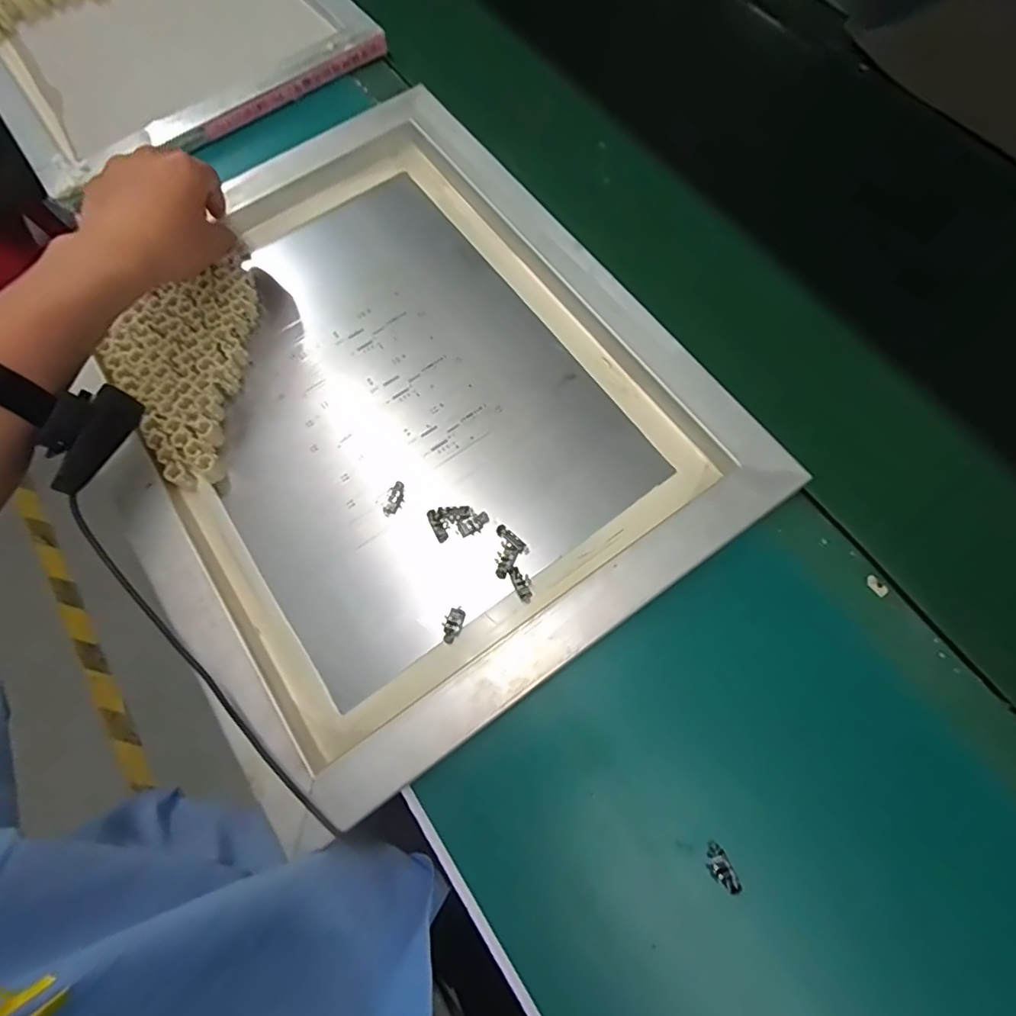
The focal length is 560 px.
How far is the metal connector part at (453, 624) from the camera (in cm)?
38.5
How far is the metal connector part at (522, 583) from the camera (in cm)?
39.5
